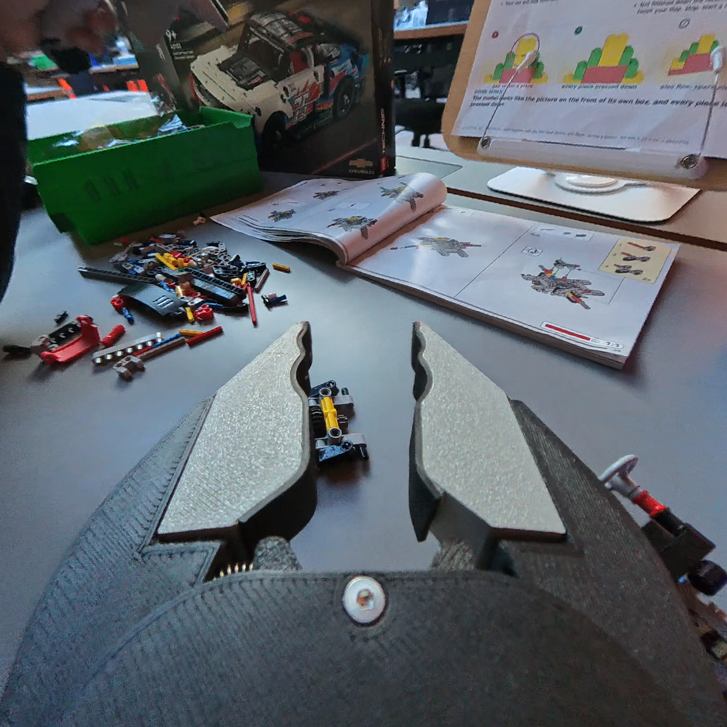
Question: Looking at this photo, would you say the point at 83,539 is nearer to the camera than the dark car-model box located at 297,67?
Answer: Yes

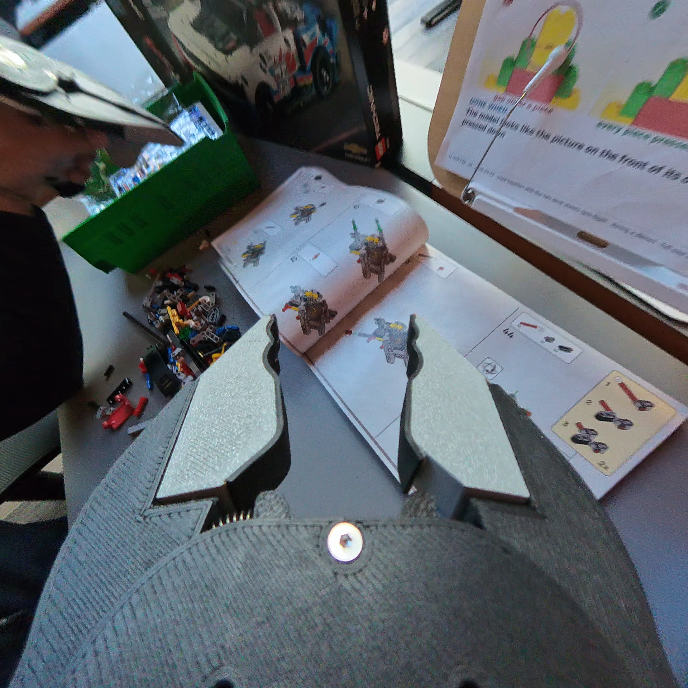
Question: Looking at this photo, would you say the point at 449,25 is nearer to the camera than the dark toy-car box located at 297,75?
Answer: No

